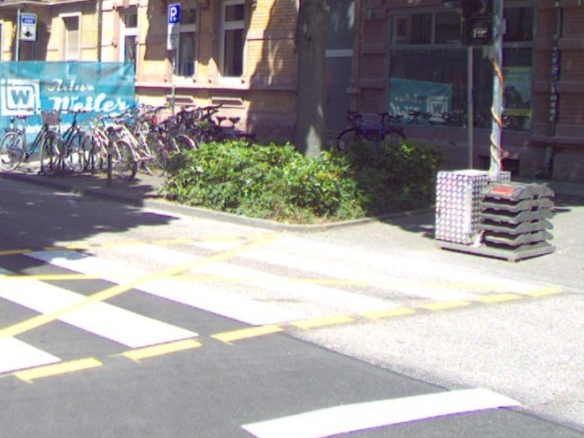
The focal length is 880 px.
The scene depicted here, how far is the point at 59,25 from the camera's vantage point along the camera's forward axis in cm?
2615

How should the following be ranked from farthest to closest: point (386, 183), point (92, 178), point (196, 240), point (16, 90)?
1. point (16, 90)
2. point (92, 178)
3. point (386, 183)
4. point (196, 240)

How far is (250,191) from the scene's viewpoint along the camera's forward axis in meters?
11.6

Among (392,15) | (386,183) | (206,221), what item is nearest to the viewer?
(206,221)

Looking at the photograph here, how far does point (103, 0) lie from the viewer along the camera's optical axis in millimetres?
24393

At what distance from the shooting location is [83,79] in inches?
696

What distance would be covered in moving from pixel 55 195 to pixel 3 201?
1.51m

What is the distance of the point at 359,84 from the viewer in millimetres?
18317

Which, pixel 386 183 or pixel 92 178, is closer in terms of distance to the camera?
pixel 386 183

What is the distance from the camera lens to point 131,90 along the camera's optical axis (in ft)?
78.0

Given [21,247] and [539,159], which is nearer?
[21,247]

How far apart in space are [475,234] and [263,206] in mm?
2773

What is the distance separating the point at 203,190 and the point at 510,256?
3893 mm

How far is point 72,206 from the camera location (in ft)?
38.3

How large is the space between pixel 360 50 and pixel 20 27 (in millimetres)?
14343

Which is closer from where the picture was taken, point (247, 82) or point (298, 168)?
point (298, 168)

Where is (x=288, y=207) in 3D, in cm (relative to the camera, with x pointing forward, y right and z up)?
(1132, -7, 14)

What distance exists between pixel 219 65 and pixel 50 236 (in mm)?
12845

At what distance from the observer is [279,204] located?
11.2 metres

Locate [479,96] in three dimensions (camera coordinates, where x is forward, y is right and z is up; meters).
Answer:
(16.57, 3.26, 2.16)

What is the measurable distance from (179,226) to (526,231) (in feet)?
12.9

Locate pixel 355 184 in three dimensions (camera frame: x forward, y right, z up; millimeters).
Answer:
(12030, 794, 450)

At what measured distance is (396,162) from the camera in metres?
12.7
